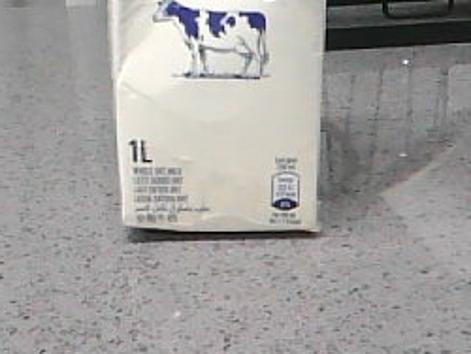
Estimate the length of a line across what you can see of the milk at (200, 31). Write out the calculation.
Real span: about 7.1 cm
Edge pixels: (112, 30), (323, 33)
Span in pixels = sqrt((323 - 112)^2 + (33 - 30)^2) = 211 px
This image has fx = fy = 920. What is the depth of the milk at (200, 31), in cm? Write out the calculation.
Distance from the camera = focal length * real span / span in pixels = 920 * 7.1 / 211 = 31.0 cm
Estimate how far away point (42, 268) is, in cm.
33.1
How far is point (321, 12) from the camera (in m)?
0.307
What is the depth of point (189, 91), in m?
0.319
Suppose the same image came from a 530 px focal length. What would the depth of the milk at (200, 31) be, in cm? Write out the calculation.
Distance from the camera = focal length * real span / span in pixels = 530 * 7.1 / 211 = 17.8 cm
